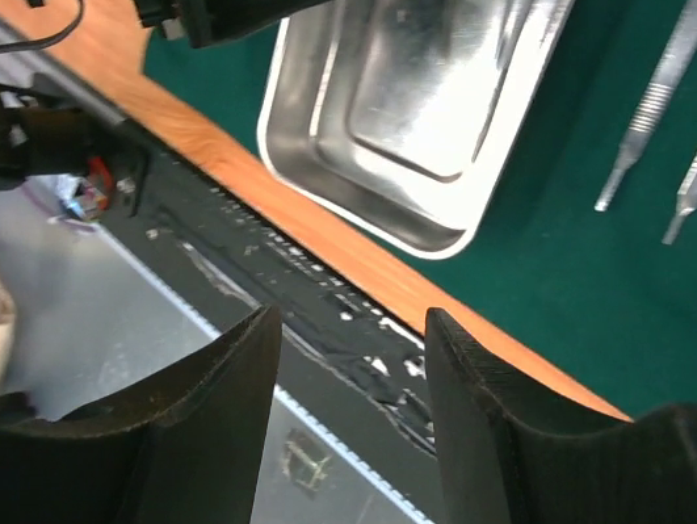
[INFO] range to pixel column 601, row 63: 249 mm
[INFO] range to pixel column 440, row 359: 117 mm
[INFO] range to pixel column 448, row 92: 299 mm
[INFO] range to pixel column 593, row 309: 274 mm
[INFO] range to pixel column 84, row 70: 509 mm
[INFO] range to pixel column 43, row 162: 470 mm
